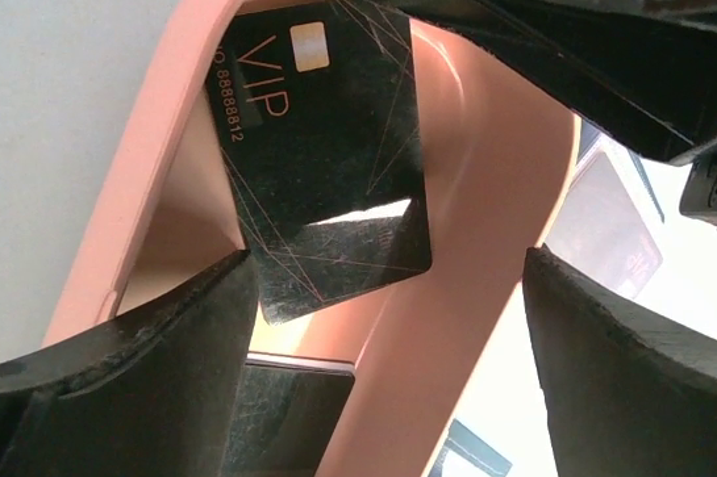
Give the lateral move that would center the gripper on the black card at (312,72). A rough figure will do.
Left 2 centimeters
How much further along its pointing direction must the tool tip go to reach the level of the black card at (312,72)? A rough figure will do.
3 centimeters
